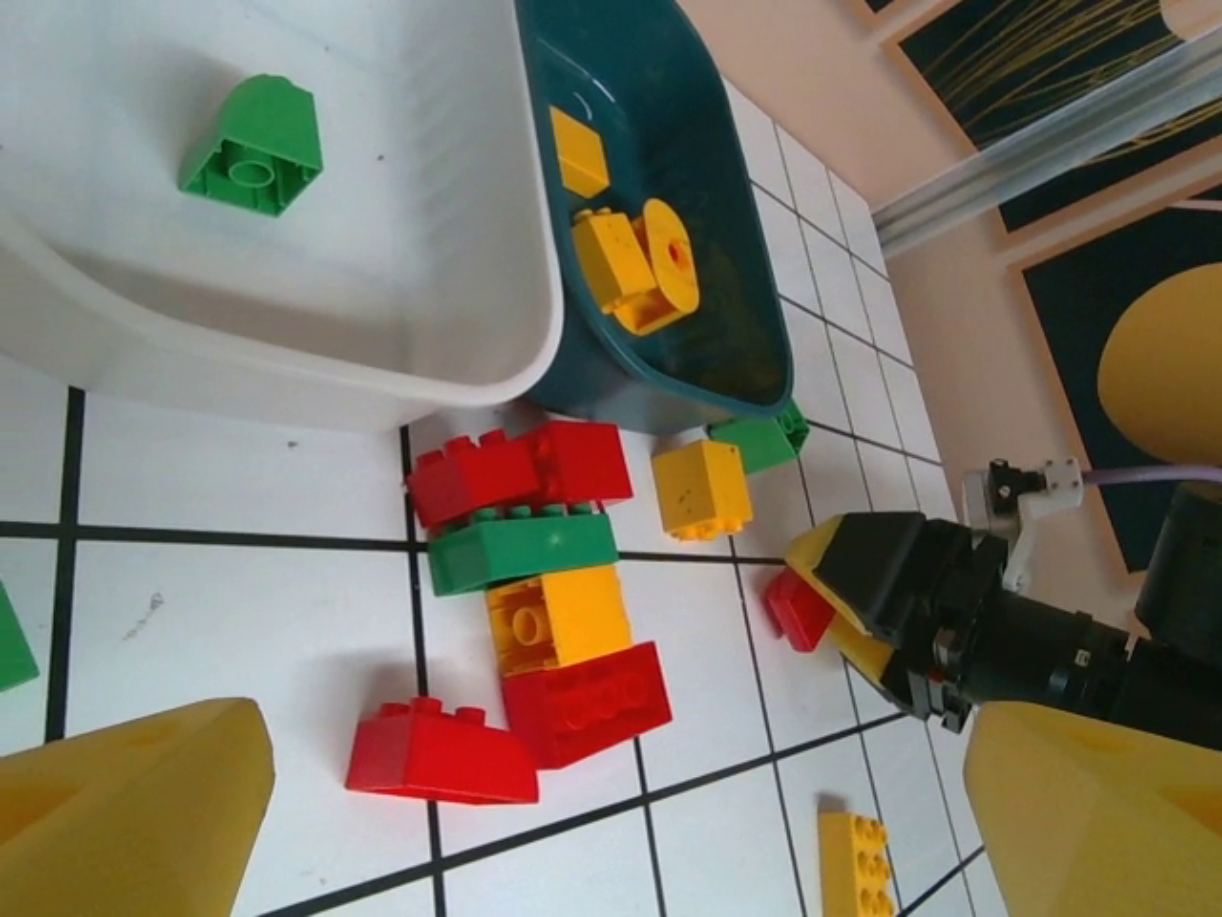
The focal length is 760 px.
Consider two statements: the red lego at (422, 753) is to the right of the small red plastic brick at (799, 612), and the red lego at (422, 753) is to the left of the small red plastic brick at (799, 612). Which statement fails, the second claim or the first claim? the first claim
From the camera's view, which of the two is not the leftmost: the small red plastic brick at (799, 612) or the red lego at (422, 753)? the small red plastic brick
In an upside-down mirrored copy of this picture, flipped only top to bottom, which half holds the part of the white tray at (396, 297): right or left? left
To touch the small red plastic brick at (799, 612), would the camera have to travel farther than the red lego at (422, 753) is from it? yes
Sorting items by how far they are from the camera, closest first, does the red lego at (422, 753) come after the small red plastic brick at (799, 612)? no
